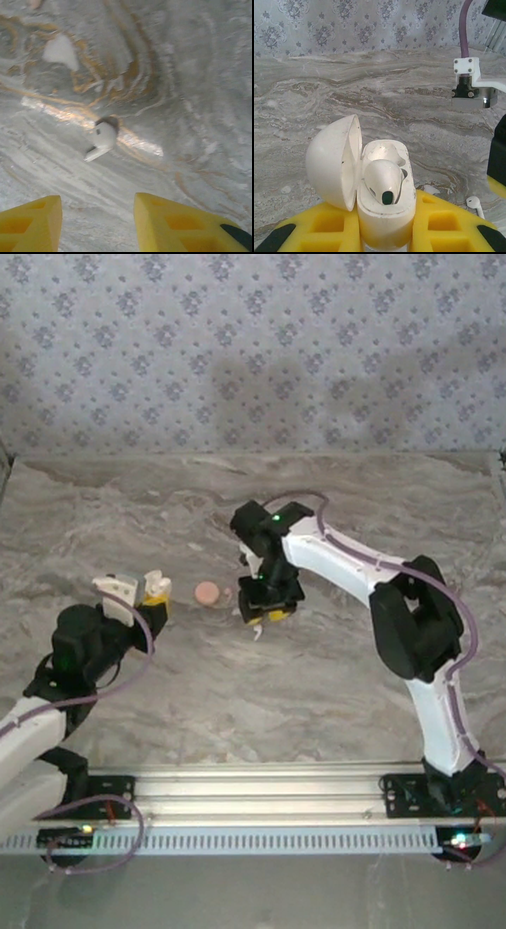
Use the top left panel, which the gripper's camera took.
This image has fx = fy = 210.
### Before grasping the loose earbud located at column 103, row 137, what lateral and vertical alignment move is needed? In millimetres, please.
Right by 4 millimetres, then up by 8 millimetres.

### Determine the axial distance between the fingertips and the loose earbud located at column 103, row 137.
1) 103 millimetres 2) 50 millimetres 3) 35 millimetres 4) 72 millimetres
2) 50 millimetres

